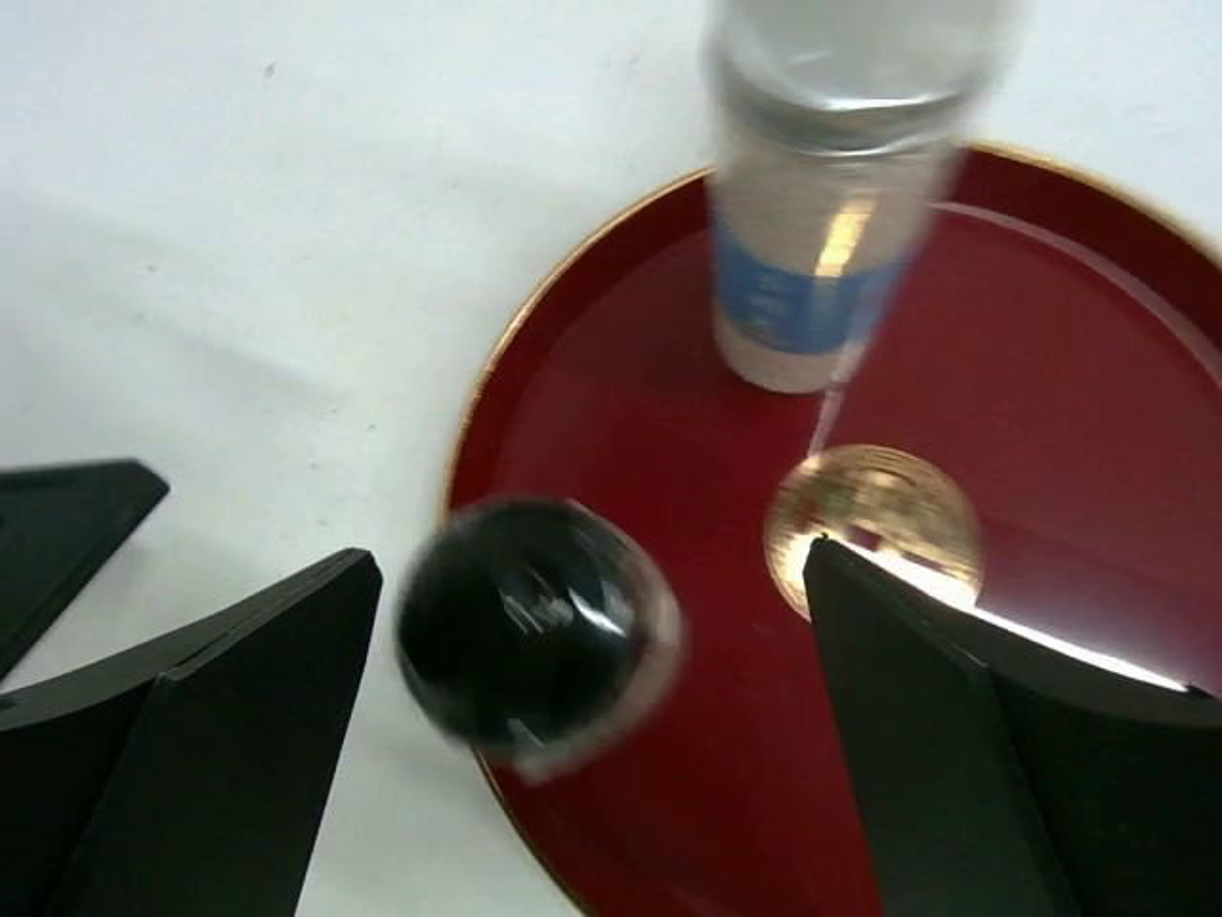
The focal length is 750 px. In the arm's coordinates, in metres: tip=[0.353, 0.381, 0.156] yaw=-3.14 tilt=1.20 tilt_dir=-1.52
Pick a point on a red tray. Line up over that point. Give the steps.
Red tray: pixel (1041, 363)
Spot straight below the gripper: (598, 572)
Gap right in the image ≈ 0.145 m
Gap up in the image ≈ 0.090 m
Image right, in the arm's axes = (cos(yaw), sin(yaw)) = (cos(-3.14), sin(-3.14)) = (-1.000, -0.002)
Image up, in the arm's axes = (-sin(yaw), cos(yaw)) = (0.002, -1.000)
Move = gap right × image right + gap up × image up = 0.145 × (-1.000, -0.002) + 0.090 × (0.002, -1.000) = (-0.145, -0.090) m
New position = tip + move = (0.353, 0.381) + (-0.145, -0.090) = (0.208, 0.291) m
Length of the move = √((-0.145)² + (-0.090)²) = 0.171 m
Lined up already (within 0.02 m)? 0.171 ≥ 0.02, so no
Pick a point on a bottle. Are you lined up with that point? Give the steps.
Bottle: pixel (842, 100)
Spot straight below the gripper: (598, 572)
Gap right in the image ≈ 0.054 m
Gap up in the image ≈ 0.081 m
Image right, in the arm's axes = (cos(yaw), sin(yaw)) = (cos(-3.14), sin(-3.14)) = (-1.000, -0.002)
Image up, in the arm's axes = (-sin(yaw), cos(yaw)) = (0.002, -1.000)
Move = gap right × image right + gap up × image up = 0.054 × (-1.000, -0.002) + 0.081 × (0.002, -1.000) = (-0.054, -0.081) m
New position = tip + move = (0.353, 0.381) + (-0.054, -0.081) = (0.299, 0.300) m
Length of the move = √((-0.054)² + (-0.081)²) = 0.097 m
Lined up (within 0.02 m)? 0.097 ≥ 0.02, so no
